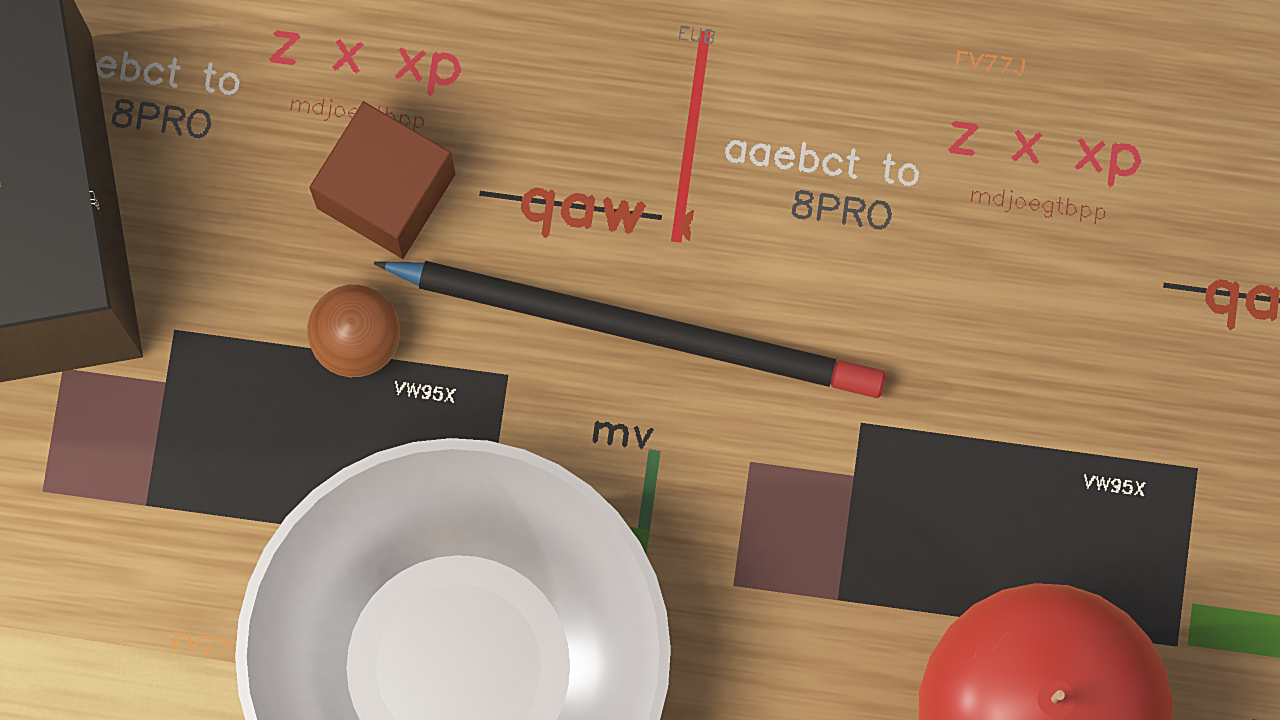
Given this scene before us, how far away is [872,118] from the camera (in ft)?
3.92

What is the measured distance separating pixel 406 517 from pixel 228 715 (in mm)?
75

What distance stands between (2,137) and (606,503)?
0.19 m

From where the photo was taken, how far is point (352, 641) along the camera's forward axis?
3.820 feet

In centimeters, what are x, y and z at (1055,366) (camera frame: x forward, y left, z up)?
(118.3, -11.8, -0.2)

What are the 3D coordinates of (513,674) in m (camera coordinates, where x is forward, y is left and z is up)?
(1.163, 0.035, -0.087)

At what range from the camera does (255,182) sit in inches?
46.94

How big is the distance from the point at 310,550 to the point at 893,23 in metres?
0.23

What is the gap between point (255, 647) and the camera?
1.14 metres

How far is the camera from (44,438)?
1.18 m

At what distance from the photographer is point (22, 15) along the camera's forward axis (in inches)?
44.33

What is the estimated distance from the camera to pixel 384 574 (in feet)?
3.83

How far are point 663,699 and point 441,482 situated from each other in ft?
0.29

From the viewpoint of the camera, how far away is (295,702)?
3.768ft
